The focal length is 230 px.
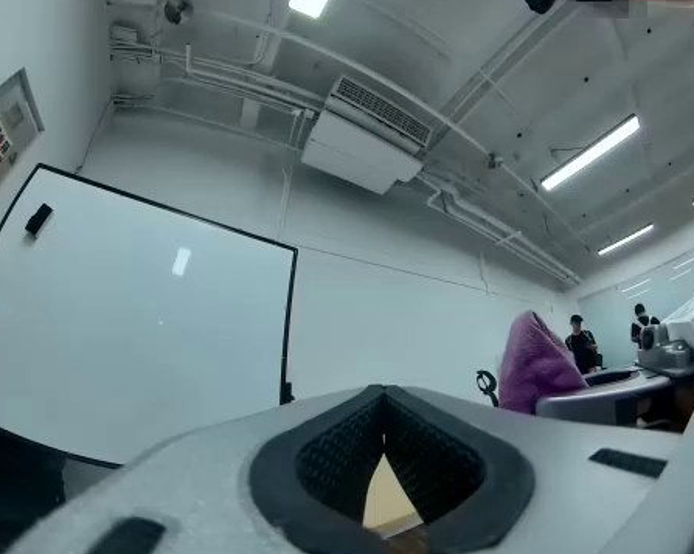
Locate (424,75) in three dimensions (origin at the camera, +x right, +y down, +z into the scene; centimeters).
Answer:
(68.8, -194.2, 173.2)

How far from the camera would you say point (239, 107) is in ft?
6.06

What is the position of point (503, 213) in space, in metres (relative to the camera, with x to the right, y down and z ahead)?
(2.649, -1.090, 3.381)

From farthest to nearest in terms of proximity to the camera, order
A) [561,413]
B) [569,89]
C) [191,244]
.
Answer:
[569,89]
[191,244]
[561,413]

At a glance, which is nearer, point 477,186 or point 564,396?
point 564,396

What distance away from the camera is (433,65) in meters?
1.63

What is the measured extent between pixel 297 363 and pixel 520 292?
3.52 metres

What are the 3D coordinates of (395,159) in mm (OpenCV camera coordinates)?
(410, -1053, 1913)

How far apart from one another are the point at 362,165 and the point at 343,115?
1.581 ft

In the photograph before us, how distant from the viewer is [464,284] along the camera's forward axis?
2.64m

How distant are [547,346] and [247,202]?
2.11 m

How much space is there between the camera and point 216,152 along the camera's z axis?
1.88m

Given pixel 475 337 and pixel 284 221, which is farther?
pixel 475 337

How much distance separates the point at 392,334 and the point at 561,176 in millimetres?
2489

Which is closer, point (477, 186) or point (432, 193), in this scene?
point (477, 186)

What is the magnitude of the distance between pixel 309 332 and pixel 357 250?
35.12 inches

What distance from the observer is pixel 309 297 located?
5.960 feet

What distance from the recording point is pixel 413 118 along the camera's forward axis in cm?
167.6

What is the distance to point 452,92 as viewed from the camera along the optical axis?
184.1 cm

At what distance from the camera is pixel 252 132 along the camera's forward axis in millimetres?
1979

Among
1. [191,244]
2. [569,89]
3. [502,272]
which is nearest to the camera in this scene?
[191,244]

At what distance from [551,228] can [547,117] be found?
268.9 centimetres

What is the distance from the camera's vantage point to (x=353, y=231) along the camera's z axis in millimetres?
2248
